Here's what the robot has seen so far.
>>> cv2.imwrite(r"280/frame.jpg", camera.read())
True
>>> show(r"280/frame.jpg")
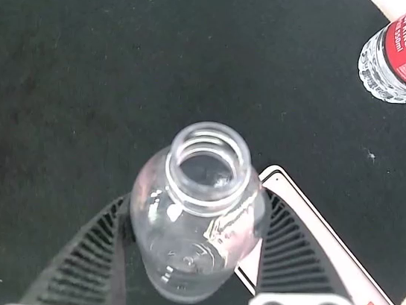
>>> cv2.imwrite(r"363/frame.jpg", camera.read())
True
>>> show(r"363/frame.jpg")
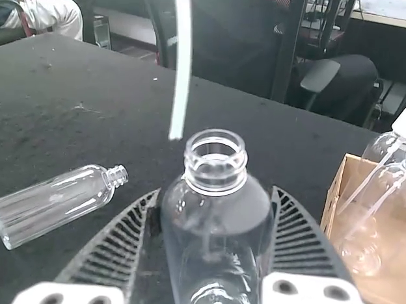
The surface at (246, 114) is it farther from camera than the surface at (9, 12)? nope
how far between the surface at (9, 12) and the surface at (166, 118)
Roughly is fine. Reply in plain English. About 123 cm apart.
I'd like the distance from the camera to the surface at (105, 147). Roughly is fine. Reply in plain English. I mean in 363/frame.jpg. It's about 36 cm away.
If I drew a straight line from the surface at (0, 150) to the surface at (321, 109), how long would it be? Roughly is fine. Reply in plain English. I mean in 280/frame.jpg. Around 24 cm, point to point.
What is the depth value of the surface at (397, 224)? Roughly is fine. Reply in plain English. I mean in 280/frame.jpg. Around 28 cm.
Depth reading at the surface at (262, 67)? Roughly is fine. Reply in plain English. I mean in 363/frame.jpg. 81 cm.
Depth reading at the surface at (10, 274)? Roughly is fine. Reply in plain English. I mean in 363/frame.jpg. Close to 23 cm.
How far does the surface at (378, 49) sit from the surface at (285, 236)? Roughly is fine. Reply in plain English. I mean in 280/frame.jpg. Somewhere around 23 cm.
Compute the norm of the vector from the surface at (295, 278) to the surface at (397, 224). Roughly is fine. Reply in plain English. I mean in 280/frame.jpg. Around 23 cm.
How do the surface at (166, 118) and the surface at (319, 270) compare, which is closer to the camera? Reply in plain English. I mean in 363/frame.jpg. Looks like the surface at (319, 270).
